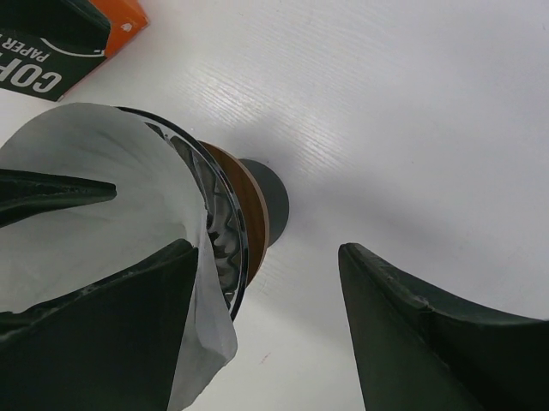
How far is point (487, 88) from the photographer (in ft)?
0.915

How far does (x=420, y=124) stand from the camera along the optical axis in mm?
290

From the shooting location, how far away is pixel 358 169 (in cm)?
30.2

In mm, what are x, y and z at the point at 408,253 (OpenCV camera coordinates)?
(122, 46, 300)

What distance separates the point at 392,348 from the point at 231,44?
303mm

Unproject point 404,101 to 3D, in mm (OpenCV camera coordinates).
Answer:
(115, -88, 291)

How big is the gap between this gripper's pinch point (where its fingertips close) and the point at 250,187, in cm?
3.7

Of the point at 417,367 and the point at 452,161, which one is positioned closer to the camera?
the point at 417,367

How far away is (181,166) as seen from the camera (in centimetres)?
12.3

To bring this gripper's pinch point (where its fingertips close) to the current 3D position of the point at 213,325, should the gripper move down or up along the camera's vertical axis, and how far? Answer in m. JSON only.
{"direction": "down", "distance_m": 0.022}

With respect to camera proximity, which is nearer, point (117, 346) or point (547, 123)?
point (117, 346)

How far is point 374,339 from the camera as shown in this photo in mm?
100

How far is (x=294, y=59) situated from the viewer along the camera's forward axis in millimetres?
305

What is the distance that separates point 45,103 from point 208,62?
0.184 meters

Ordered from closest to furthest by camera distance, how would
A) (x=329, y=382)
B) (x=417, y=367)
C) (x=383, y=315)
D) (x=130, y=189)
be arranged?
(x=417, y=367) < (x=383, y=315) < (x=130, y=189) < (x=329, y=382)

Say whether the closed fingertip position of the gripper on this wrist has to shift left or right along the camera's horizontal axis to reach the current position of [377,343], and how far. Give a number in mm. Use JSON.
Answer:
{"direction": "right", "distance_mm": 33}

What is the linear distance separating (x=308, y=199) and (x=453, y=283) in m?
0.148

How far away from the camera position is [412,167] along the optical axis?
11.58 inches

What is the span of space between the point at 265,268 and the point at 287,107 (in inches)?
6.03

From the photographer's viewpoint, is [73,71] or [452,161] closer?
[452,161]

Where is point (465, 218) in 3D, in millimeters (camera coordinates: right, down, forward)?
(167, 14, 290)

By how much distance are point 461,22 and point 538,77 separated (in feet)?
0.252

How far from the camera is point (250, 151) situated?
319 mm

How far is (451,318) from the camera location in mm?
63

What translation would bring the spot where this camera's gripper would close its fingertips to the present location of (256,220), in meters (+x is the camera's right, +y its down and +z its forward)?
(-0.006, -0.009, 0.026)

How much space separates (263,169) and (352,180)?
8.1 centimetres

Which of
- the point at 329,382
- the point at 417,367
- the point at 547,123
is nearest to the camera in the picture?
the point at 417,367
